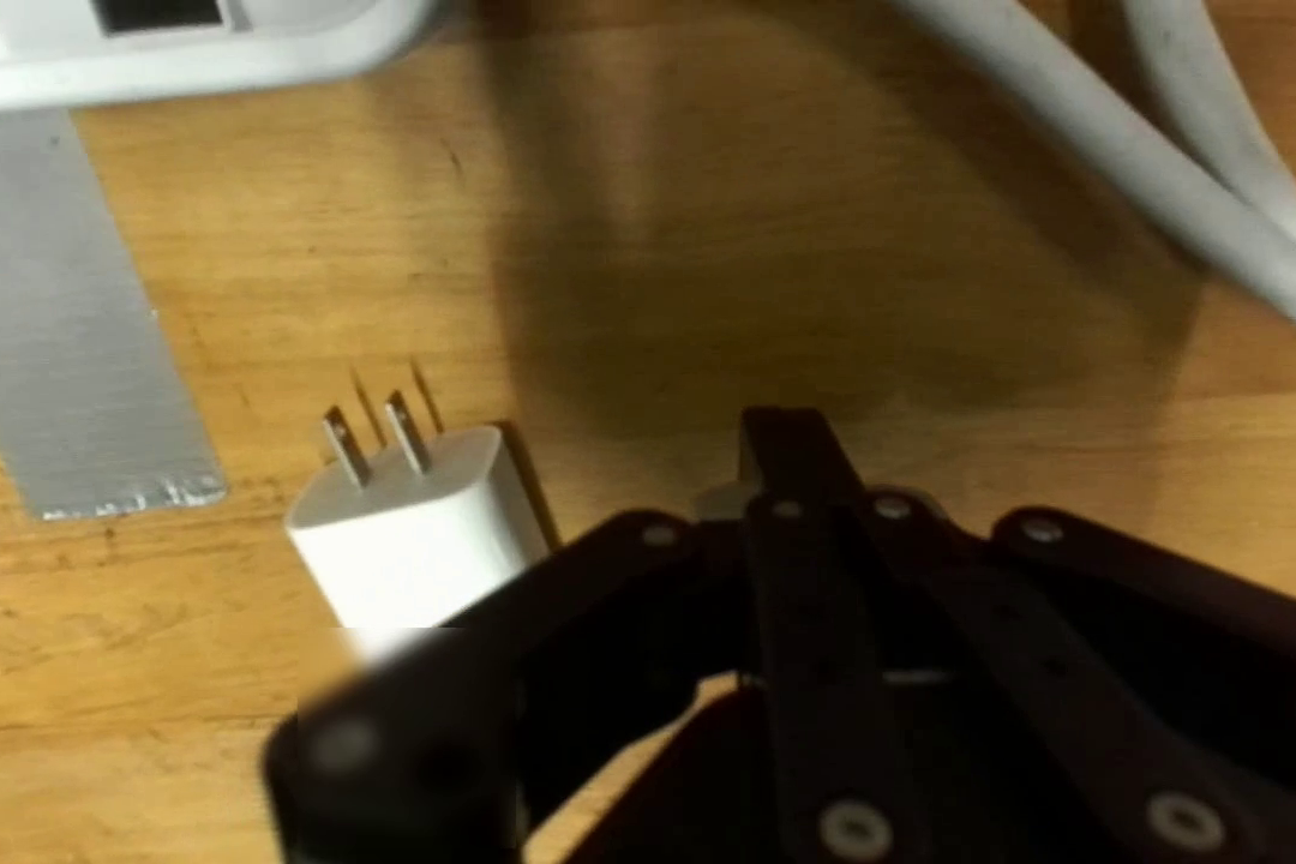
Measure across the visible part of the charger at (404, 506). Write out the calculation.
Real size ≈ 4.5 cm
Opposite edges: (303, 560), (512, 449)
Apparent size = √((512 - 303)² + (560 - 449)²) = 237 px
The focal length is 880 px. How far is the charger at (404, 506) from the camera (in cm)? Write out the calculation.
Distance from the camera = focal length × real size / apparent size = 880 × 4.5 / 237 = 16.7 cm
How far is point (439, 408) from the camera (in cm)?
18.2
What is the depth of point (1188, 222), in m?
0.138
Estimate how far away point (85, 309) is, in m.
0.174
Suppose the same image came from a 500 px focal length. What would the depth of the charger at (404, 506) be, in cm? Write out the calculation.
Distance from the camera = focal length × real size / apparent size = 500 × 4.5 / 237 = 9.5 cm
